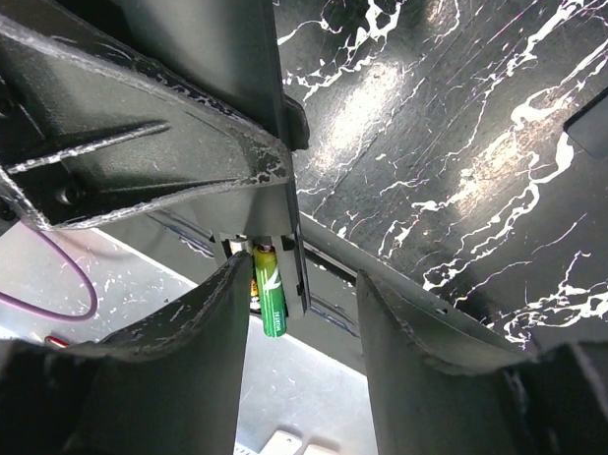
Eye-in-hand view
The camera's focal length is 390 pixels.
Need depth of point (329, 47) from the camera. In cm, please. approximately 27.9 cm
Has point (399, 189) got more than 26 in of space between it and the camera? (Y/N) N
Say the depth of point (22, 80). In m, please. approximately 0.105 m
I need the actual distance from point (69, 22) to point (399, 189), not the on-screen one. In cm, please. approximately 27.7 cm
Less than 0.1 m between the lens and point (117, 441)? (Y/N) Y
